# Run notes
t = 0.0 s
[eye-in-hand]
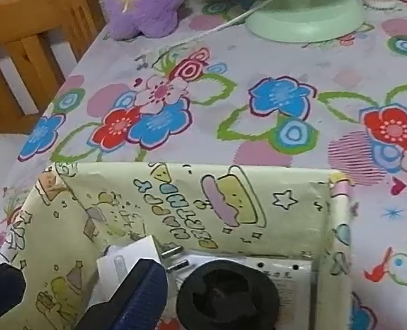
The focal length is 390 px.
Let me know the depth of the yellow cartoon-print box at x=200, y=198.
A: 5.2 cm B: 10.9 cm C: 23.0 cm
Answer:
C
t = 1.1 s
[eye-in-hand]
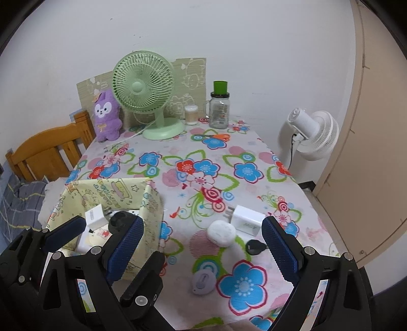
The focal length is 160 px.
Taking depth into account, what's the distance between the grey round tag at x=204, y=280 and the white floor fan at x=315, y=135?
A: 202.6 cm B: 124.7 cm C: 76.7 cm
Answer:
C
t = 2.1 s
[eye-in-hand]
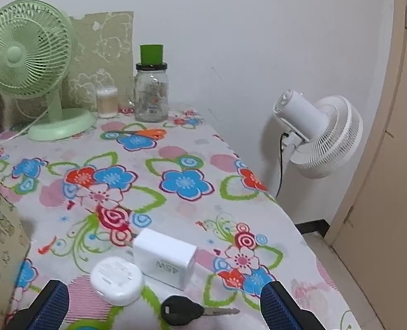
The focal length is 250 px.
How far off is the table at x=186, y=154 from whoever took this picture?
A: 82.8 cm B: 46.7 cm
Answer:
B
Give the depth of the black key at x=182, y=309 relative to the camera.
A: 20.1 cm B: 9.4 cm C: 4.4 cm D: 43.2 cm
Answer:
A
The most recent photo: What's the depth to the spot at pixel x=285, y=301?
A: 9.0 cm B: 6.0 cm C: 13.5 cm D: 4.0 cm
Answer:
A
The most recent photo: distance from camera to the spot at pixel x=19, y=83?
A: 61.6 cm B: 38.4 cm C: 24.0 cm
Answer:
B
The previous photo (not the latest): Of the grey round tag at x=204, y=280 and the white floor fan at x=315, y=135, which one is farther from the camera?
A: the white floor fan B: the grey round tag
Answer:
A
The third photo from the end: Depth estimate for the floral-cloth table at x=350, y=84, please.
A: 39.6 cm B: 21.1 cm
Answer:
A
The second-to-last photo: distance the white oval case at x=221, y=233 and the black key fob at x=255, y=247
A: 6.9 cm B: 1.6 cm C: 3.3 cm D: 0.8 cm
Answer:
A
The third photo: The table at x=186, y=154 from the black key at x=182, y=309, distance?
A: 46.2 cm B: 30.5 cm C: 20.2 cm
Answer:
B
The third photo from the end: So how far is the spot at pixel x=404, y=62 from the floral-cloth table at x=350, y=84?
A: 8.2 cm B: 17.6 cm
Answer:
A
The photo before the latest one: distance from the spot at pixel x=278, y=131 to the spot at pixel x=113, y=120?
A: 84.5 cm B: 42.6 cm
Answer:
A
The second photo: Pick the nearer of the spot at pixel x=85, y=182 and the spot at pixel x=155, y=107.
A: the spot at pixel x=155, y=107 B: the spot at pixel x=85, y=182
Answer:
B
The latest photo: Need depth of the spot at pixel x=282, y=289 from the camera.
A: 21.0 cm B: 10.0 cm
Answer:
B
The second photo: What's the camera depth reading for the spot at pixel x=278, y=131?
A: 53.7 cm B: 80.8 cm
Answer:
B
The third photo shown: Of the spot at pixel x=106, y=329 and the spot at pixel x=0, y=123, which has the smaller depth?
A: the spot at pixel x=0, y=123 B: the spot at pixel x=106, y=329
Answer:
B
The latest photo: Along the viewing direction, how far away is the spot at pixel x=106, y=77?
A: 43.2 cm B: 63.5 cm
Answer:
B
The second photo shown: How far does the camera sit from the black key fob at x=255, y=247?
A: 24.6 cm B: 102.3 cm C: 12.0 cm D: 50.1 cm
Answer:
A
